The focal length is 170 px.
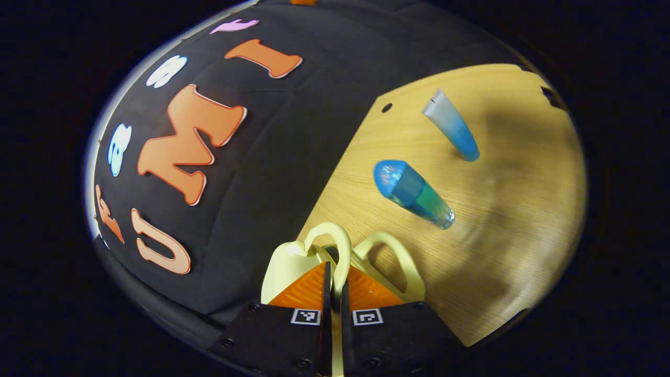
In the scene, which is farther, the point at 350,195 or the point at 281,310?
the point at 350,195

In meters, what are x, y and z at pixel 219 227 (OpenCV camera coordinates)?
(-0.433, 0.153, 0.508)

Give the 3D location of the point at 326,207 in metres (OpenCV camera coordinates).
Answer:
(-0.028, 0.061, 0.578)

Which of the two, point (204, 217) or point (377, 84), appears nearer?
point (204, 217)

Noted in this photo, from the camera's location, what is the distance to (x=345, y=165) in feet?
2.003

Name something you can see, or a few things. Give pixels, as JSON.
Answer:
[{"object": "table", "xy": [513, 209]}, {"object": "suitcase", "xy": [285, 262]}]

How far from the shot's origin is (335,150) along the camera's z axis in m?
0.667

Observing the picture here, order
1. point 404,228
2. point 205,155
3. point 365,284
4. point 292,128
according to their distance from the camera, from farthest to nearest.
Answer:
point 292,128, point 205,155, point 404,228, point 365,284

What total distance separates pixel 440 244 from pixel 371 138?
0.444 metres

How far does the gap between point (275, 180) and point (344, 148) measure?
31.8cm

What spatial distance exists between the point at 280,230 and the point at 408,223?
51.8cm

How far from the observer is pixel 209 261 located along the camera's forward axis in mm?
497

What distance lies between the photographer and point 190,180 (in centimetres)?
42.4

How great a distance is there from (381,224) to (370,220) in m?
0.037

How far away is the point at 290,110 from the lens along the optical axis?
53.4cm

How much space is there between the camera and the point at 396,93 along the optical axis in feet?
1.706

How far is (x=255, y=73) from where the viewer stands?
41.5 centimetres

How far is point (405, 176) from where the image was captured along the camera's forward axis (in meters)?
0.128
